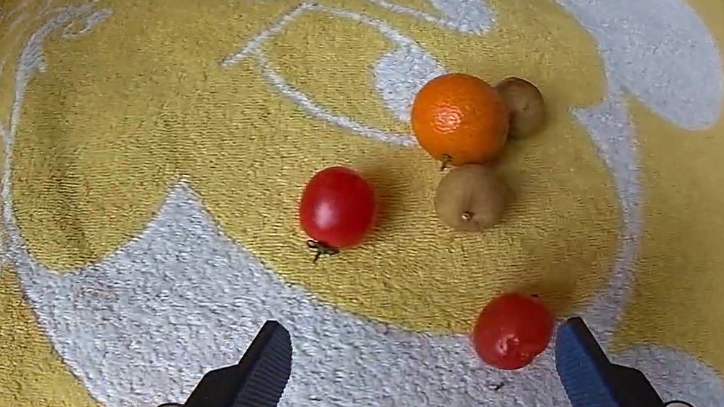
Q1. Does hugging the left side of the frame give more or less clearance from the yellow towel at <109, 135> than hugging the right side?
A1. Less

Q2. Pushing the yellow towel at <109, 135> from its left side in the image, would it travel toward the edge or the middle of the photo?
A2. The middle

